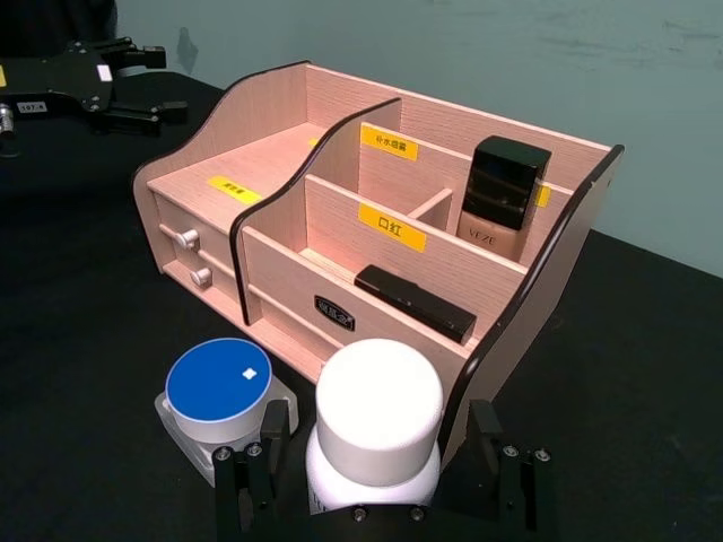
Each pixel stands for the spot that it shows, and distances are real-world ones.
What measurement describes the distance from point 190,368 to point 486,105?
1.344ft

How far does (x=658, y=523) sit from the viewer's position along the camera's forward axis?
0.764 feet

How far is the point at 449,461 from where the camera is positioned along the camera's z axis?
0.252 m

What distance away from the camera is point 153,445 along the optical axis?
0.841 ft

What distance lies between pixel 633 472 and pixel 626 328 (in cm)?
12.6

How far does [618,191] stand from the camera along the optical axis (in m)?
0.437

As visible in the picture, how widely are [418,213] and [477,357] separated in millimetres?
112

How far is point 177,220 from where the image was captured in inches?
13.03

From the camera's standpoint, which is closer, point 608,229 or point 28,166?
point 608,229

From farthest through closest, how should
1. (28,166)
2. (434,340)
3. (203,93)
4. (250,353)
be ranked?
1. (203,93)
2. (28,166)
3. (250,353)
4. (434,340)

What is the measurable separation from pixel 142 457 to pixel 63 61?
1.032ft

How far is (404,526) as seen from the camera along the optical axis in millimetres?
100

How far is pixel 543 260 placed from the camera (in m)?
0.219

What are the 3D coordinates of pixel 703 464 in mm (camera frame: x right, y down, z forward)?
(202, 114, 259)

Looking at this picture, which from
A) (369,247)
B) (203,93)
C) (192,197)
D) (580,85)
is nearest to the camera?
(369,247)

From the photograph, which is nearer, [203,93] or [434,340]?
[434,340]

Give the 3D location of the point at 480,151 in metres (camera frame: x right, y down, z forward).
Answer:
(0.066, -0.065, 0.242)

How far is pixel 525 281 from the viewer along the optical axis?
21.7 cm

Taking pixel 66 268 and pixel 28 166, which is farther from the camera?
pixel 28 166

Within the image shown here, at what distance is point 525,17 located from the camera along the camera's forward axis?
417 millimetres

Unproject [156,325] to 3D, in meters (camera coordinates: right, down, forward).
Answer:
(-0.150, 0.040, 0.329)

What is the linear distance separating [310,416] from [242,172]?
19.2 centimetres

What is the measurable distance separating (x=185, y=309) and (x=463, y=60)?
14.92 inches
